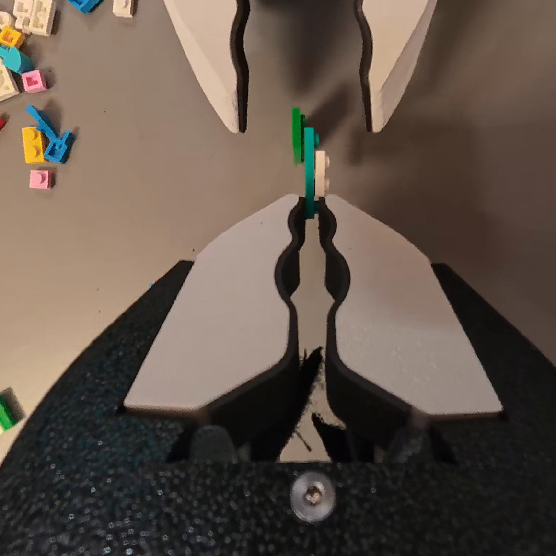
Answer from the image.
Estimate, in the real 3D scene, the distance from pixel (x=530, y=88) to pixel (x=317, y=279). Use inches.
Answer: Estimated: 5.3 inches.
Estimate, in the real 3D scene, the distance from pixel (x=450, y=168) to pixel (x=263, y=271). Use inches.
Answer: Estimated: 4.9 inches.
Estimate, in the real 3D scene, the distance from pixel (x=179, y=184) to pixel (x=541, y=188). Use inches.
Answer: Estimated: 6.7 inches.
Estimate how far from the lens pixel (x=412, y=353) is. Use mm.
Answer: I'd estimate 74 millimetres.
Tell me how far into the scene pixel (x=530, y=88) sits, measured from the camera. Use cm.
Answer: 16.2 centimetres from the camera.
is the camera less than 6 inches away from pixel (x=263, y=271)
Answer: yes
